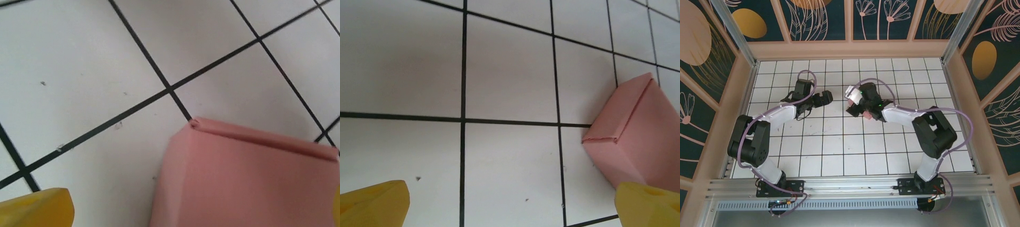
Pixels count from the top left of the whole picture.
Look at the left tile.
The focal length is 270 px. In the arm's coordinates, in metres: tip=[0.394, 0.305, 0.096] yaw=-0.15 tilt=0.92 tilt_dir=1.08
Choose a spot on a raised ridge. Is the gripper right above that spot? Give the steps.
Raised ridge: at (264, 135)
Where the gripper would land: (145, 205)
Gap right in the picture ≈ 0.059 m
Gap up in the picture ≈ 0.038 m
Picture right, in the arm's axes = (cos(yaw), sin(yaw)) = (cos(-0.15), sin(-0.15)) = (0.989, -0.149)
Picture up, in the arm's axes = (-sin(yaw), cos(yaw)) = (0.149, 0.989)
Move = gap right × picture right + gap up × picture up = 0.059 × (0.989, -0.149) + 0.038 × (0.149, 0.989) = (0.064, 0.029) m
New position = tip + move = (0.394, 0.305) + (0.064, 0.029) = (0.458, 0.334) m
Distance to move = √(0.064² + 0.029²) = 0.070 m
Lined up (within 0.02 m)? 0.070 ≥ 0.02, so no
